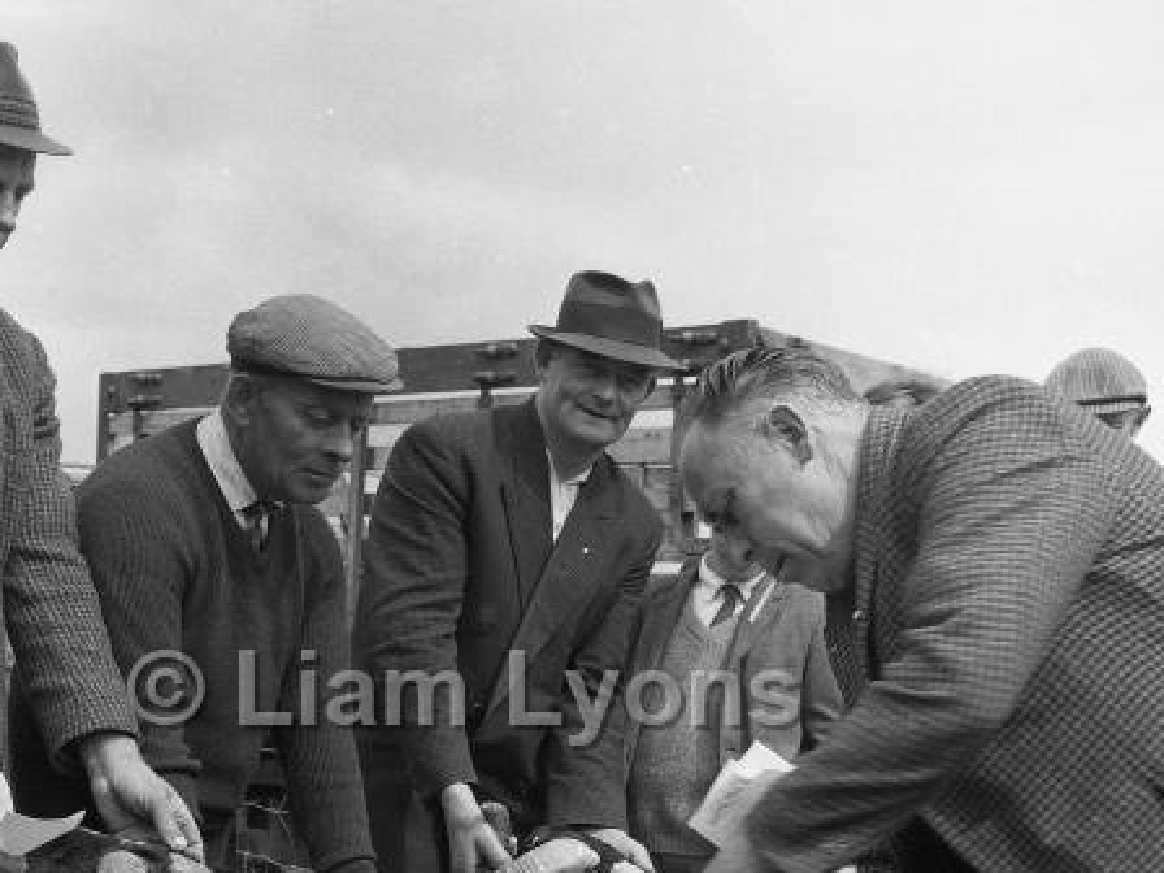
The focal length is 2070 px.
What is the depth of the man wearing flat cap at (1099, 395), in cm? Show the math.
Opposite edges: (1057, 363), (1148, 418)
True size ≈ 28.6 cm
Apparent size = √((1148 − 1057)² + (418 − 363)²) = 106 px
Depth = focal length × true size / apparent size = 2070 × 28.6 / 106 = 558.5 cm
